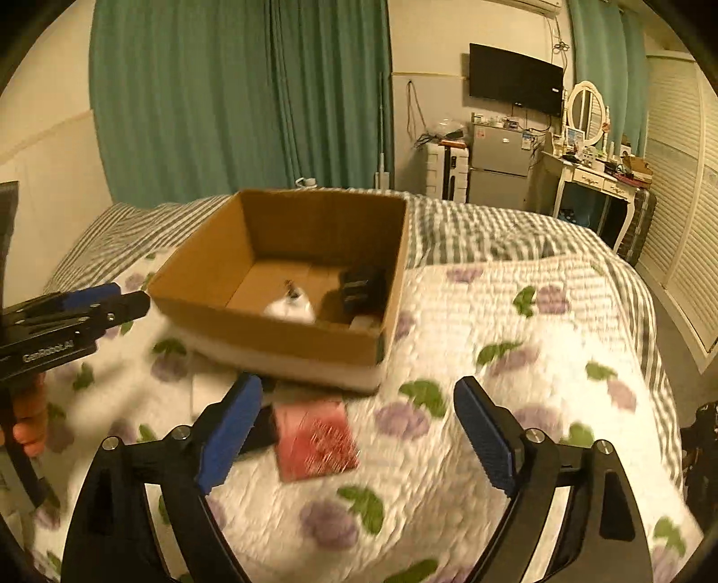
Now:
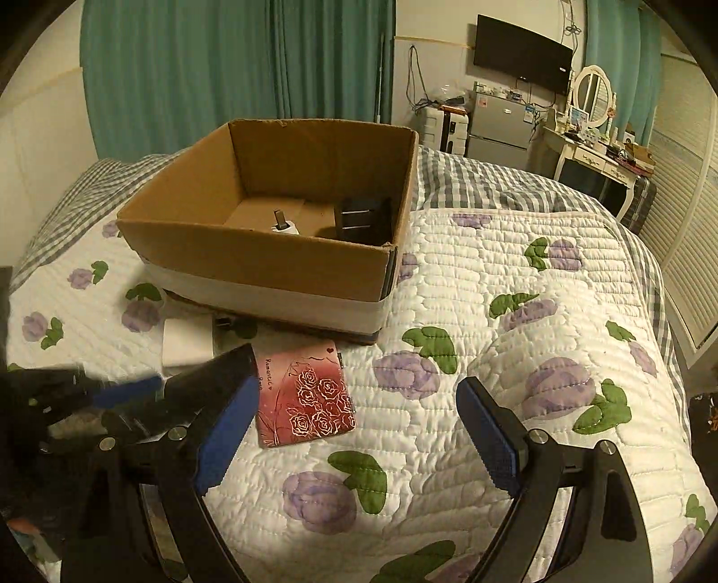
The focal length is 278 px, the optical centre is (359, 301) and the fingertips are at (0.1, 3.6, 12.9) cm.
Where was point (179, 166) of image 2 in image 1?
[197, 238]
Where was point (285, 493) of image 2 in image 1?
[301, 518]
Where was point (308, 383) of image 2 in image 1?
[319, 431]
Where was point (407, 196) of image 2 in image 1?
[397, 268]
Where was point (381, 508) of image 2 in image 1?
[379, 529]
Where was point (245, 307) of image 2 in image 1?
[264, 368]
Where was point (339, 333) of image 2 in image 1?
[344, 389]
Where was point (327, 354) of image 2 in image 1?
[335, 406]
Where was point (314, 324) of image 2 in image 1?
[322, 382]
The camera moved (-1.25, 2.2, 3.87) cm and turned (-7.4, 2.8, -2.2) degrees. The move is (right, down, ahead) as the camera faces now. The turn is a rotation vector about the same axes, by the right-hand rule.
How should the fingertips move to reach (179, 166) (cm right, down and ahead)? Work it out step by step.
Same point in image 1: (197, 238)
Lens distortion: too large to triangulate
Depth by eye ~ 20.6 cm
Right of the camera ~ -17.6 cm
Down from the camera ~ -13.2 cm
Offset = (right, down, depth) - fingertips = (-17.6, -13.2, 20.6) - (0.1, 3.6, 12.9) = (-17.7, -16.8, 7.7) cm
Between the fingers? no
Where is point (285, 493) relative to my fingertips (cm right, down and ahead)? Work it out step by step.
Same point in image 1: (301, 518)
Lens distortion: too large to triangulate
Depth by eye ~ 14.2 cm
Right of the camera ~ -4.7 cm
Down from the camera ~ 12.3 cm
Offset = (right, down, depth) - fingertips = (-4.7, 12.3, 14.2) - (0.1, 3.6, 12.9) = (-4.8, 8.7, 1.3) cm
Between the fingers? no
